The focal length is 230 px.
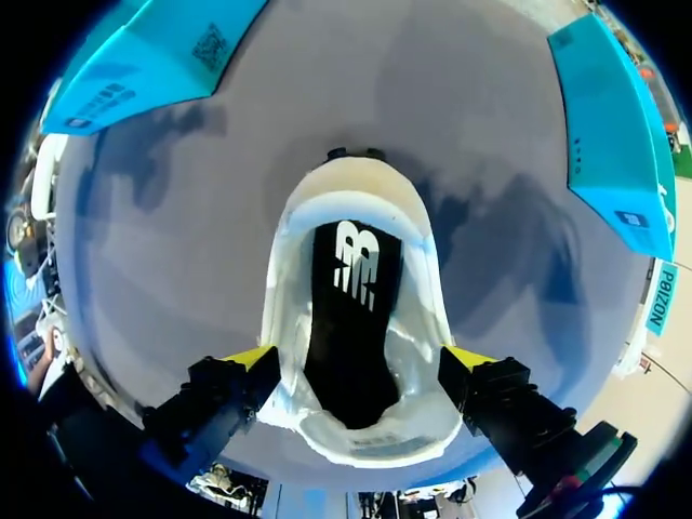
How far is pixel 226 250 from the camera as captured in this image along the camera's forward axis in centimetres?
18.0

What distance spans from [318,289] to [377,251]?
0.160 ft

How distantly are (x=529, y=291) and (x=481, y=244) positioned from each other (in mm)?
96

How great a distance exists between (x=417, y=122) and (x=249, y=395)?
0.218 m

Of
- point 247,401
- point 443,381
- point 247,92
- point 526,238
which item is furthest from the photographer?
point 526,238

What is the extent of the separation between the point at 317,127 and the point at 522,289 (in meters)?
0.263

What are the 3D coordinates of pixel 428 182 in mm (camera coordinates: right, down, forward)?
(57, -70, 177)

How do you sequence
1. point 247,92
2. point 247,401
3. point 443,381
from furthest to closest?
point 247,92
point 443,381
point 247,401

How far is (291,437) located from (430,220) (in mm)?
327

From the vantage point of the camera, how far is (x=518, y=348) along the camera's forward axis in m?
0.228

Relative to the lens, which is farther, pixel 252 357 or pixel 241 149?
pixel 241 149

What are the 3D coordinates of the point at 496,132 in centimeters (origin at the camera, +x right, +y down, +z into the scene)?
(13.4, -13.1, 16.6)

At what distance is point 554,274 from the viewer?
0.679ft

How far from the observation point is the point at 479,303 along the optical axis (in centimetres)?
20.7

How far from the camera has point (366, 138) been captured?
16.6 cm

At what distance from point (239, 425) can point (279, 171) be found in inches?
6.93

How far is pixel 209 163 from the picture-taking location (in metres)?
0.160

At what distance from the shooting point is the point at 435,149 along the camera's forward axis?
0.170 metres

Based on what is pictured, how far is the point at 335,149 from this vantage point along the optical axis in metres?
0.163

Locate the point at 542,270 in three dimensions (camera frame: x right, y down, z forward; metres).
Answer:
(0.212, 0.006, 0.204)

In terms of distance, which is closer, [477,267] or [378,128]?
[378,128]

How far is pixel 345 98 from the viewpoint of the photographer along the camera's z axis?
155 mm

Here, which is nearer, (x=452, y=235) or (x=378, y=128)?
(x=378, y=128)
